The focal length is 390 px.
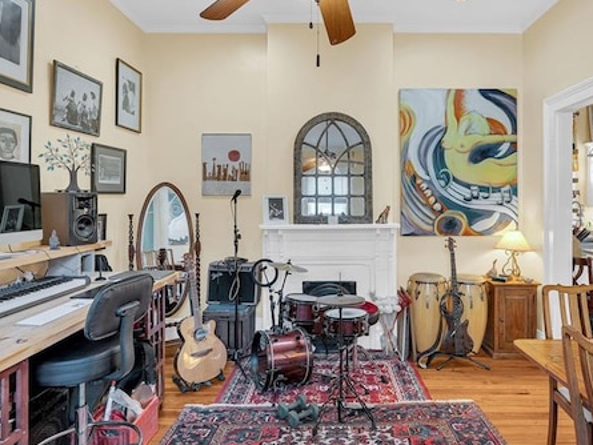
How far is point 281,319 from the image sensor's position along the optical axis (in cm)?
318

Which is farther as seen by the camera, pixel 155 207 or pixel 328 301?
pixel 155 207

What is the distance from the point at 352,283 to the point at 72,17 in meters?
3.03

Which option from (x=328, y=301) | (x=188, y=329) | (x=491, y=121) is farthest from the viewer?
(x=491, y=121)

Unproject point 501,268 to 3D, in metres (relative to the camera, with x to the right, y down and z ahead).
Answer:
(2.03, 0.45, 3.69)

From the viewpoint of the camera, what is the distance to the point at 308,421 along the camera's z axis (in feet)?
7.96

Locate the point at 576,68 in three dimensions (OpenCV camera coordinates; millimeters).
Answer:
(2146, -1179, 2754)

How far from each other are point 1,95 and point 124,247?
5.32ft

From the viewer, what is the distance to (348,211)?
12.1 feet

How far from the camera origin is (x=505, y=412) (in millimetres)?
2500

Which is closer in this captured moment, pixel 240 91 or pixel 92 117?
pixel 92 117

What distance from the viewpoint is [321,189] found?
372 cm

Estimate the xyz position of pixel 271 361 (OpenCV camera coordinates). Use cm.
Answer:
(-16, 96, 276)

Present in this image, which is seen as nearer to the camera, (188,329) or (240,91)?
(188,329)

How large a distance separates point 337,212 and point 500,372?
75.9 inches

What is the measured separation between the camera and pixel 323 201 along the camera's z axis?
3725 millimetres

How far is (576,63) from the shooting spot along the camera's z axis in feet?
9.04

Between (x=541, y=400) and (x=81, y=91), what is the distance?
3962 mm

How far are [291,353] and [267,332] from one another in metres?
0.25

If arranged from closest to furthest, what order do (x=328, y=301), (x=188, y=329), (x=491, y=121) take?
(x=328, y=301) → (x=188, y=329) → (x=491, y=121)

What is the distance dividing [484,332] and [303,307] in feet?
5.83

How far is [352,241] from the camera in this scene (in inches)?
144

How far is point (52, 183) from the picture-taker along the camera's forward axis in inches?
108
